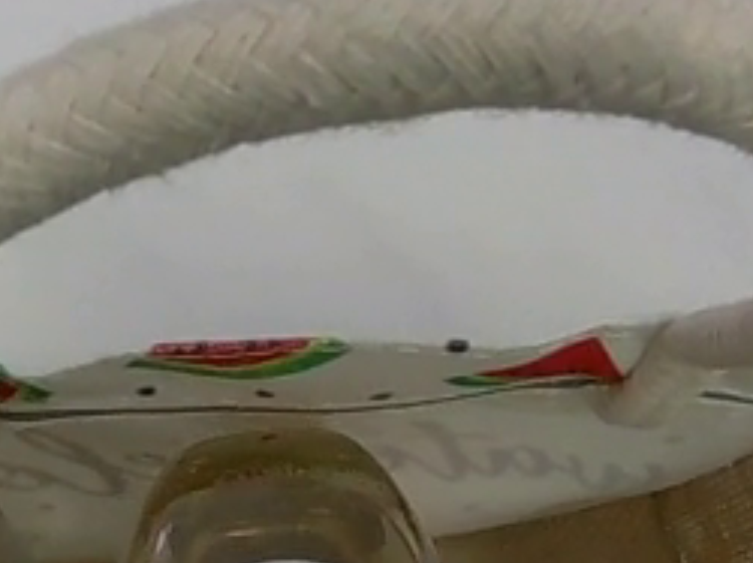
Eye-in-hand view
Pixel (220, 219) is 0 millimeters above the work surface.
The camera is 312 millimeters above the work surface.
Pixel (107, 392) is 142 millimeters above the work surface.
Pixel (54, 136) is 251 millimeters above the work surface.
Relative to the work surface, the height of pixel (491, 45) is 258 millimeters.
